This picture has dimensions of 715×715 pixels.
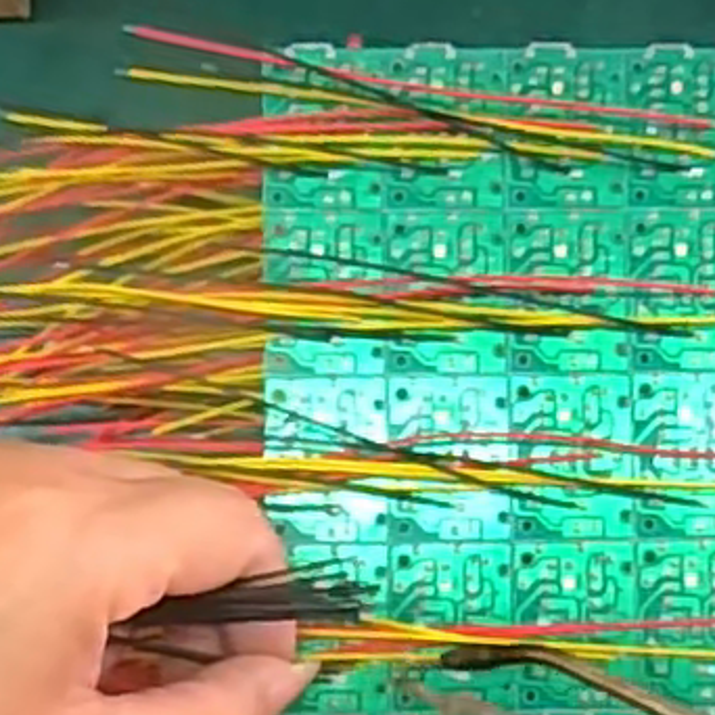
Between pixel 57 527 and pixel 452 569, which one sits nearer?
pixel 57 527

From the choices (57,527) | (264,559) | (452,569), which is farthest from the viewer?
(452,569)

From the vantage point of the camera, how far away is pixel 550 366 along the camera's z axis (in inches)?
10.37

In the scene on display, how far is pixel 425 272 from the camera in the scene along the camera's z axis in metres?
0.267

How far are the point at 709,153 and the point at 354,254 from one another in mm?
78

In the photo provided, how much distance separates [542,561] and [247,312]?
0.080 meters

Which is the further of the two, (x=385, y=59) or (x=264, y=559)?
(x=385, y=59)

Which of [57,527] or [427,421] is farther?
[427,421]

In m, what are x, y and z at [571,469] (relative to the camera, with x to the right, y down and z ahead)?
(0.045, 0.023, 0.260)

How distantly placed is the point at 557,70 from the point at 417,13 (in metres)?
0.089

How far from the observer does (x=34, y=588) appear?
0.190 metres

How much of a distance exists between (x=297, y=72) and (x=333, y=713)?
134 millimetres

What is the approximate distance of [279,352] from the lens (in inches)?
10.38

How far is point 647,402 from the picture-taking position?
0.261 metres

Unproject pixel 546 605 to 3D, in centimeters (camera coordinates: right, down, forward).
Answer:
(3.9, 5.1, 25.4)

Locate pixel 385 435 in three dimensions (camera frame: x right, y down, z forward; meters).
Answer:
(0.006, 0.017, 0.261)

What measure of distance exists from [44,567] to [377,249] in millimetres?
107

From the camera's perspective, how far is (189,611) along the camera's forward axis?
0.219m

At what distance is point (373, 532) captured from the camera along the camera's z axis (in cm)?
25.7

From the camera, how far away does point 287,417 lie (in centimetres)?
26.1

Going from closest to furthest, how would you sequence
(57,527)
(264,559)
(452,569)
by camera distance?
(57,527)
(264,559)
(452,569)

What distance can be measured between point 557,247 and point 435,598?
0.256ft

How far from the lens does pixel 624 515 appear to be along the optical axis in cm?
25.8
